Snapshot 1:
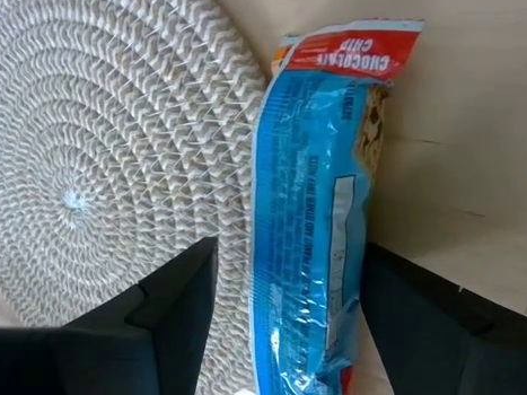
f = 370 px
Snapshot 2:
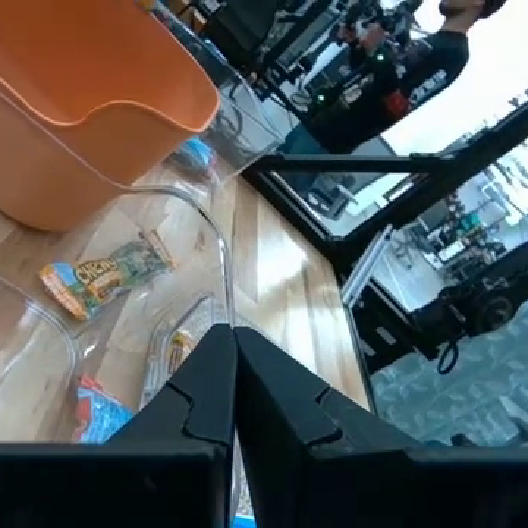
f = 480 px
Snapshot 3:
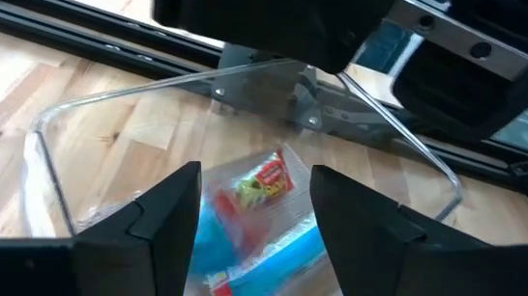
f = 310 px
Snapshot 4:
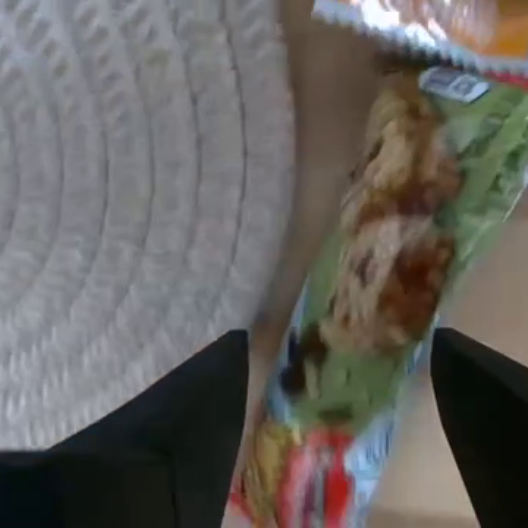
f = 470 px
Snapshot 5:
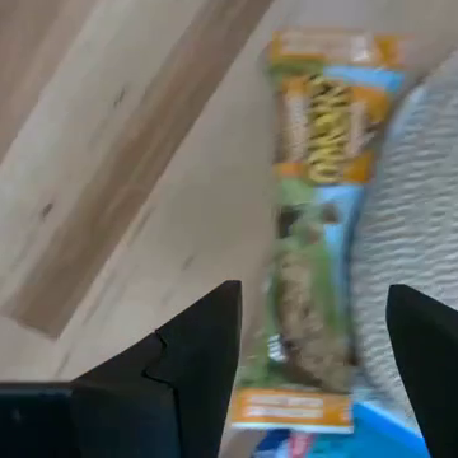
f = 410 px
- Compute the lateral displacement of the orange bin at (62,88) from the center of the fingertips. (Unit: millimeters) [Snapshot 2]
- Looks like 125mm left.
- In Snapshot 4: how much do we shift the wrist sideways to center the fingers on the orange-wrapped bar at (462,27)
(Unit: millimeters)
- 18mm right, approximately.
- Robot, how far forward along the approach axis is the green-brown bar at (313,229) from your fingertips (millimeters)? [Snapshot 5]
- Approximately 30mm.
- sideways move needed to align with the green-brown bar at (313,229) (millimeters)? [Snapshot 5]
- Something like 1mm left.
